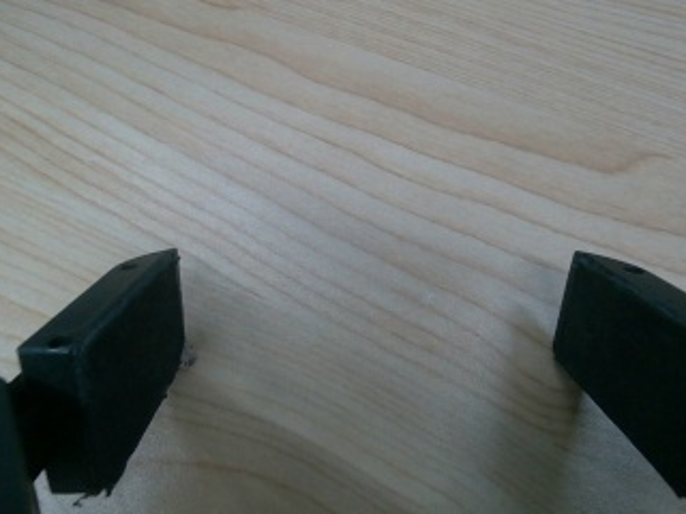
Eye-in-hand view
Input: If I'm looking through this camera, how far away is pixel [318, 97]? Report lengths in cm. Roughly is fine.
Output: 14 cm
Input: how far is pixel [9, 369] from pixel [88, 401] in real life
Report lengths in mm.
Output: 56 mm
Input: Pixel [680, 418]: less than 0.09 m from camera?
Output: yes
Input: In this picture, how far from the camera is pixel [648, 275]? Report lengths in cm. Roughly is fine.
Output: 8 cm
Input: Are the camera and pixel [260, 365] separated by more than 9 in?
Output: no
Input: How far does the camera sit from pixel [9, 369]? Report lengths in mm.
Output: 98 mm
